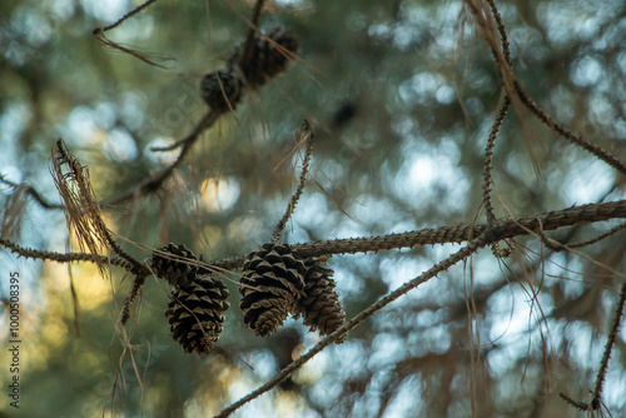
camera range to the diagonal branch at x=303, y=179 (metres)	0.661
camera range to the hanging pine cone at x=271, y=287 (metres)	0.586
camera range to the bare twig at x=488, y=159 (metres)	0.552
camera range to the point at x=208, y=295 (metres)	0.615
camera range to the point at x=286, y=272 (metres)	0.594
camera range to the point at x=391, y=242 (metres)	0.572
